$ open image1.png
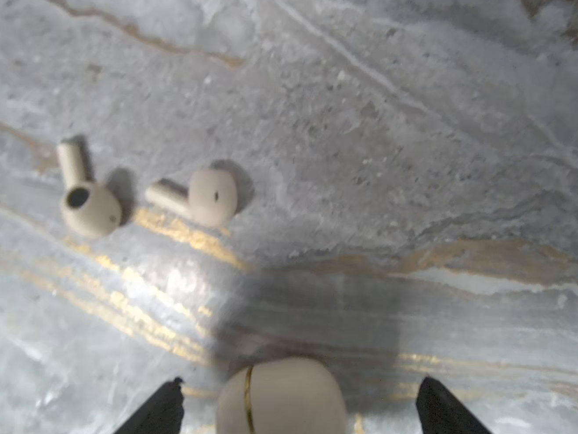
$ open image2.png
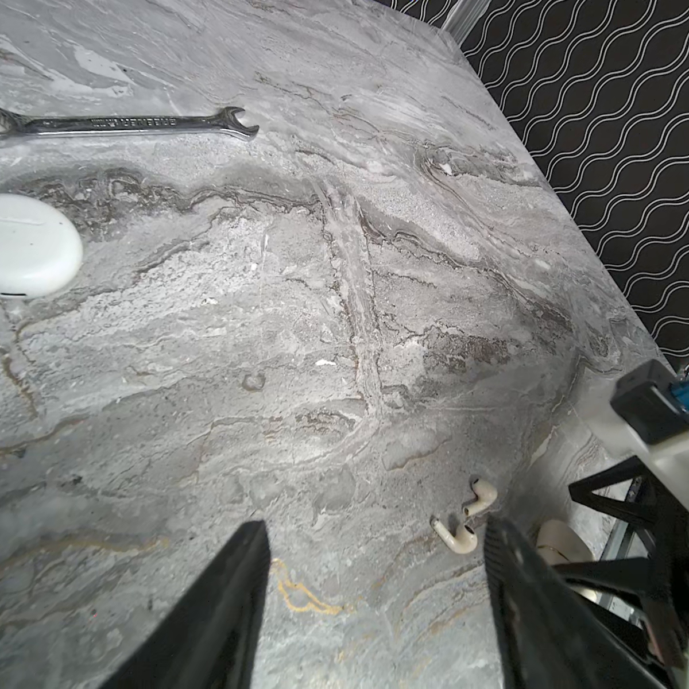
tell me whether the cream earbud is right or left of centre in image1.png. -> left
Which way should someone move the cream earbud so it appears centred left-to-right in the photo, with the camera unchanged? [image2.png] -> left
